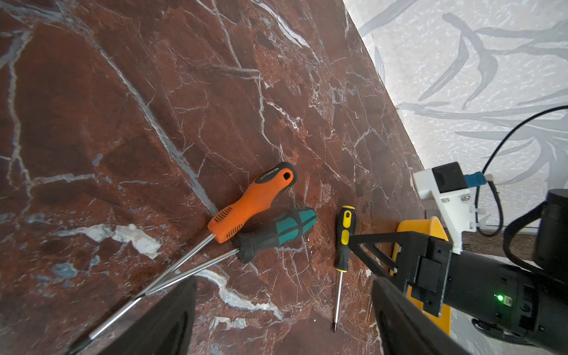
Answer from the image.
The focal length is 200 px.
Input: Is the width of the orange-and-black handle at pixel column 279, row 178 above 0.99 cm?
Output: yes
